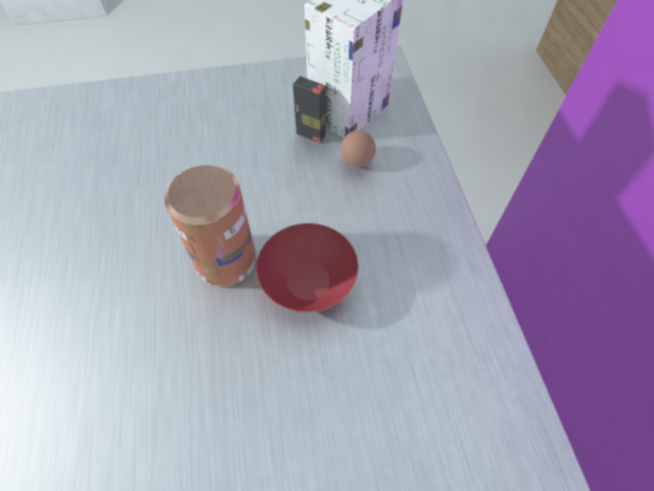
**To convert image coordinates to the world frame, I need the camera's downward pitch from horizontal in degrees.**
Around 58°.

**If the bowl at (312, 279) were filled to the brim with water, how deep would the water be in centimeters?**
Around 3.4 cm.

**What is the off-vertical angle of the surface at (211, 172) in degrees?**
Around 89°.

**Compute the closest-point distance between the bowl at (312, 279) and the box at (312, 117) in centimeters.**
Around 14.9 cm.

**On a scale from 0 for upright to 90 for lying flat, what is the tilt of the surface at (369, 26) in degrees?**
Around 1°.

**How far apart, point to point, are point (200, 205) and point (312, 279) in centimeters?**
Around 15.1 cm.

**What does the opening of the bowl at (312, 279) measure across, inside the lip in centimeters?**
Around 10.0 cm.

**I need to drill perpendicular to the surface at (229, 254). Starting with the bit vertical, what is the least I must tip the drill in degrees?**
Around 90°.

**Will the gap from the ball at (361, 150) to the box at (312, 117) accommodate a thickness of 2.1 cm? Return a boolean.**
True

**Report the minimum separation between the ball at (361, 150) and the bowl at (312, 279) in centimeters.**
Around 10.9 cm.

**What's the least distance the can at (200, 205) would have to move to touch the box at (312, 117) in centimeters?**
Around 16.7 cm.

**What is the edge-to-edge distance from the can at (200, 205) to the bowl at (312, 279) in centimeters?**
Around 1.0 cm.

